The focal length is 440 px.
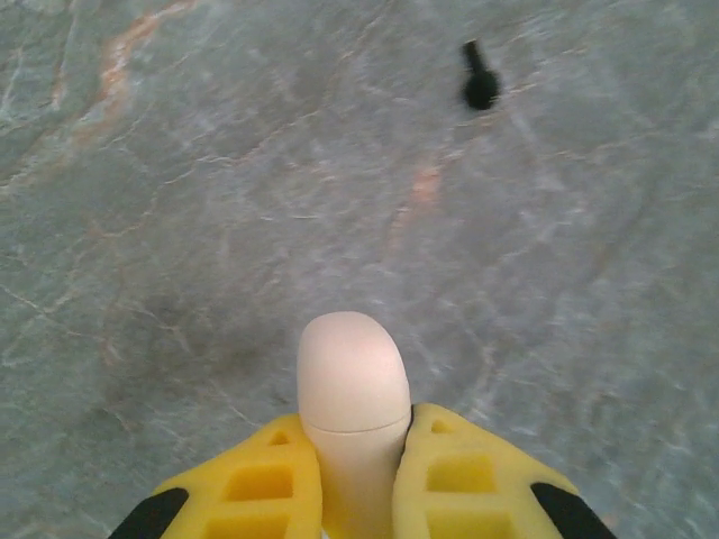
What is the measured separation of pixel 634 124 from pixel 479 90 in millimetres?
105

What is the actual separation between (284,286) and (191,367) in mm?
39

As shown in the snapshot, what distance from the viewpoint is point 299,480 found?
0.066 meters

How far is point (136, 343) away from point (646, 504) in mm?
229

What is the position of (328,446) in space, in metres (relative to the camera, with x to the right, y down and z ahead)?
(-0.004, 0.030, 0.075)

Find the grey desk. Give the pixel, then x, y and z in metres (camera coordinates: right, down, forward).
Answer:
[169,225], at (-0.058, -0.014, 0.139)

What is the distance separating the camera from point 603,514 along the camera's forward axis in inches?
7.55

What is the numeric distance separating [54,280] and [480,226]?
0.498ft

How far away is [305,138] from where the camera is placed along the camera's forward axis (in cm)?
15.9

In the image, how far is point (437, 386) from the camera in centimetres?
16.8

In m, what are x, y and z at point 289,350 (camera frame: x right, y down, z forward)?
(-0.022, 0.027, 0.148)

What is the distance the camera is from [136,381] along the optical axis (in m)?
0.130

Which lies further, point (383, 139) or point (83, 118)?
point (383, 139)

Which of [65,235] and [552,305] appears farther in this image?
[552,305]

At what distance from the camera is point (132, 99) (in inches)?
5.46

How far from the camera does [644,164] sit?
0.749ft

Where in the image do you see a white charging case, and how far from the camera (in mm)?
(353, 393), 75 mm

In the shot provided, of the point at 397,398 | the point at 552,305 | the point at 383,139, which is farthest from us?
the point at 552,305

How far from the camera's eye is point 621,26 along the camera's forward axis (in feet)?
0.768
